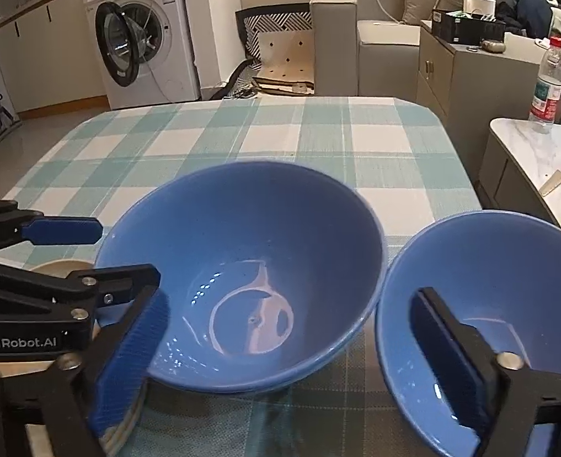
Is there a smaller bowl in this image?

yes

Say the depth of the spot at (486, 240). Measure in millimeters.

Around 194 mm.

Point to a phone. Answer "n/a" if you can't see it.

n/a

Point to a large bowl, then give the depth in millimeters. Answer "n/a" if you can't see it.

(241, 262), 258 mm

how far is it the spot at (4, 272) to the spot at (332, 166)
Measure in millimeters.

About 350 mm, straight-line.

